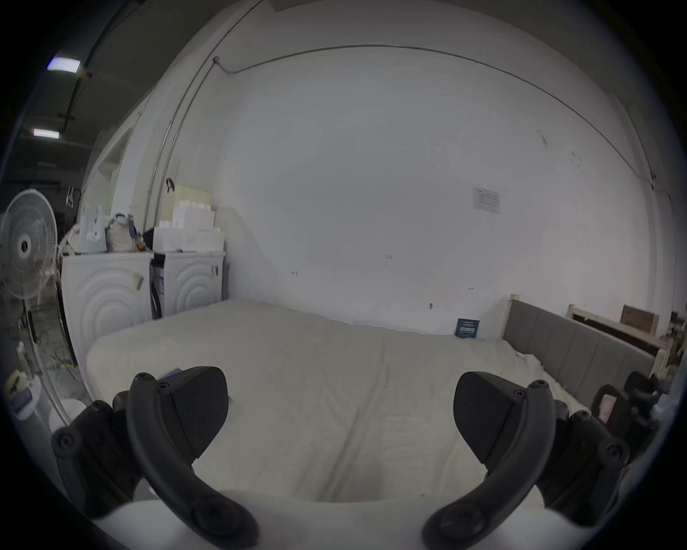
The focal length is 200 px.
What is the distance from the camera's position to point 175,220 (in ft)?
3.261

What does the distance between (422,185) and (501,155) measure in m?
0.767

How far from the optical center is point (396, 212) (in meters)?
1.268

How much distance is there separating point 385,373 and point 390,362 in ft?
0.337

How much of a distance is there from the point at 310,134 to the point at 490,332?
2030mm

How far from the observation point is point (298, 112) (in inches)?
52.16

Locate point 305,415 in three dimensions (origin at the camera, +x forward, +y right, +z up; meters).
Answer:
(0.454, -0.102, -0.374)

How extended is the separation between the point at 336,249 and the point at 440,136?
1.149 m

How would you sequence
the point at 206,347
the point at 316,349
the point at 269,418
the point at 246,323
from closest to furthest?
the point at 269,418 < the point at 206,347 < the point at 316,349 < the point at 246,323

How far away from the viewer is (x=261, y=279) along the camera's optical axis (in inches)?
58.39

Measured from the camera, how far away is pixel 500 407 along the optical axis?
0.047 metres

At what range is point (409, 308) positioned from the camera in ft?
4.251

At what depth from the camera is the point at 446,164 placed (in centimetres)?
117.1

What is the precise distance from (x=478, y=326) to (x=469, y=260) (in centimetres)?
47.5

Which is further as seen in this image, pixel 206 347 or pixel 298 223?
pixel 298 223

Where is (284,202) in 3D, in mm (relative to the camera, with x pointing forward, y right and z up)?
(1407, -444, 544)

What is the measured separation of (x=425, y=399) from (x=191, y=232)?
5.100 ft

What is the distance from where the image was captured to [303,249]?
1404mm

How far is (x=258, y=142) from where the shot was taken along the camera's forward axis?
1409 mm

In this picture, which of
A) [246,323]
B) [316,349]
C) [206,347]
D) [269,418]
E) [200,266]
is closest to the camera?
[269,418]

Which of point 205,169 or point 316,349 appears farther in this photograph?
point 205,169

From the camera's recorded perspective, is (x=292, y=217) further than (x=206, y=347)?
Yes

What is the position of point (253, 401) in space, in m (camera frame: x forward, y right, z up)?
(0.465, -0.256, -0.354)
